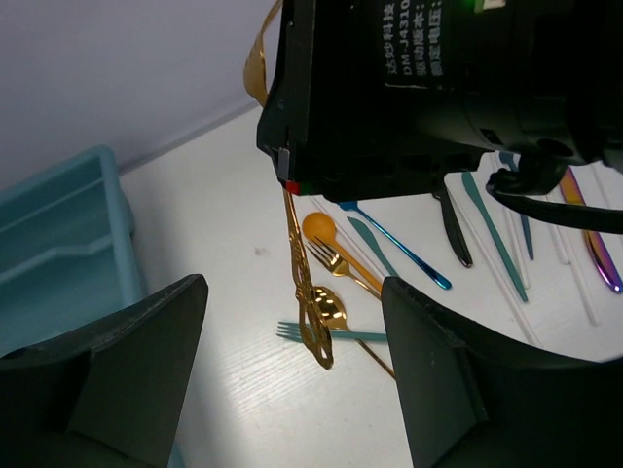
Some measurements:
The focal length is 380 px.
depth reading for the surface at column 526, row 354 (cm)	7.2
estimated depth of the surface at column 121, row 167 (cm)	65.2
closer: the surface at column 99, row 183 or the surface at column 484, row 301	surface at column 484, row 301
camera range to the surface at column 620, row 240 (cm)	40.5
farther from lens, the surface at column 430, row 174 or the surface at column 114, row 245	surface at column 114, row 245
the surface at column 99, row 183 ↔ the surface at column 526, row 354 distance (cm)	60.1
